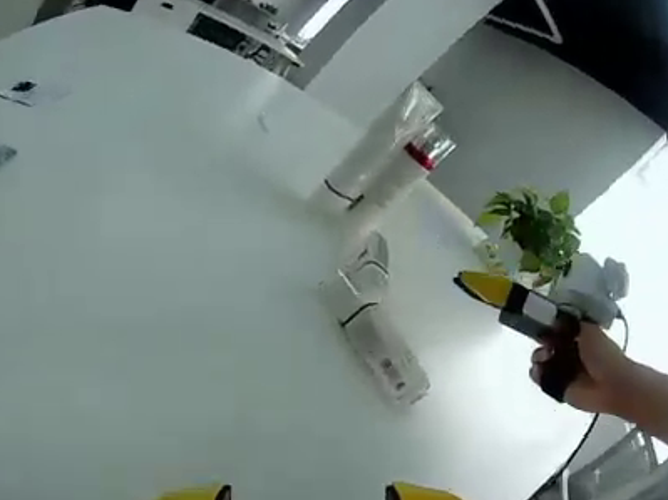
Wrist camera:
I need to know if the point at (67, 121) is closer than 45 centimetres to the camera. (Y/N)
Y
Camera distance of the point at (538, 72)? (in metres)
I'd say 2.562 metres.
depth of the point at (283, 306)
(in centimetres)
It's roughly 24.5 centimetres from the lens.
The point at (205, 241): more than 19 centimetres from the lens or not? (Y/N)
Y
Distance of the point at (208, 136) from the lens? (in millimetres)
367 millimetres.
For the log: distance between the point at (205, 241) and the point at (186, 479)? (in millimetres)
Roughly 162 millimetres.
